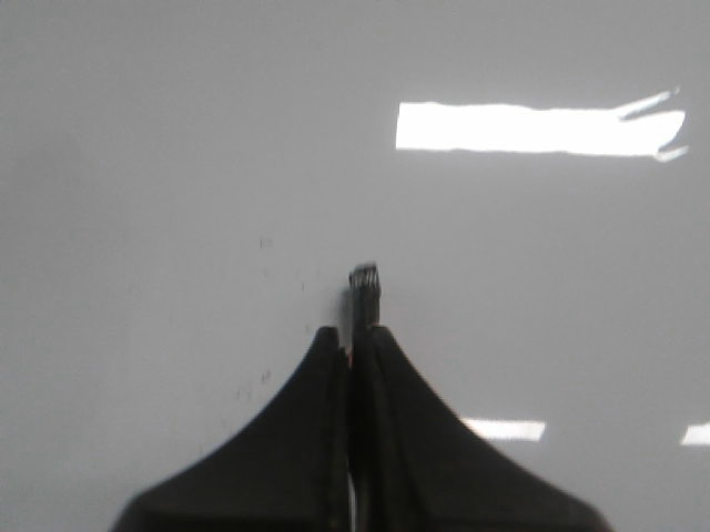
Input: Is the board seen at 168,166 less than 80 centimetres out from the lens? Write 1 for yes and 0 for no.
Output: 1
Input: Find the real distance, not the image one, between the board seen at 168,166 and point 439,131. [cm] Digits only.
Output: 21.7
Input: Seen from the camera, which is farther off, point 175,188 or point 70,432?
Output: point 175,188
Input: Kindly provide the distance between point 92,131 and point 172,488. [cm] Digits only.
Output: 42.4
